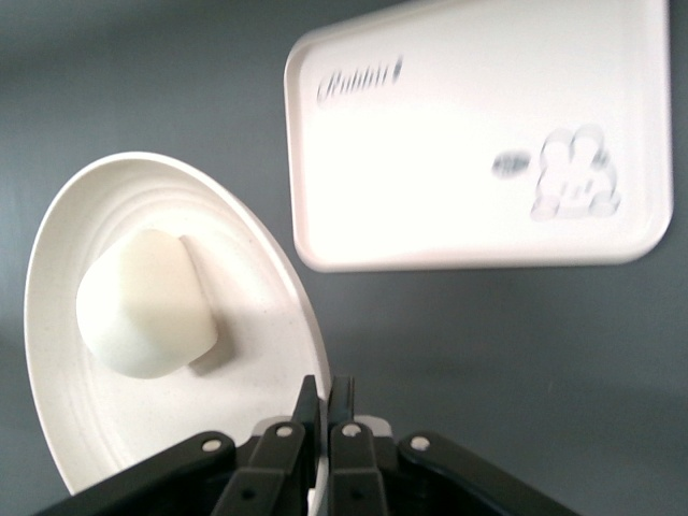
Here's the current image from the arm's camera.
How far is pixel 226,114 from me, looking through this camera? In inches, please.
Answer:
About 17.5 in.
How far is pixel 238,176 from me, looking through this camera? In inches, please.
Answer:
About 17.4 in.
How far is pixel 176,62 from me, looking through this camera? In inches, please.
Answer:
About 18.4 in.
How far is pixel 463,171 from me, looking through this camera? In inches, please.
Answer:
About 13.7 in.
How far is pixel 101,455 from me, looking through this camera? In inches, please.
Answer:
About 9.5 in.
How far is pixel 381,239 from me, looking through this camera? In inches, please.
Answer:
About 15.0 in.
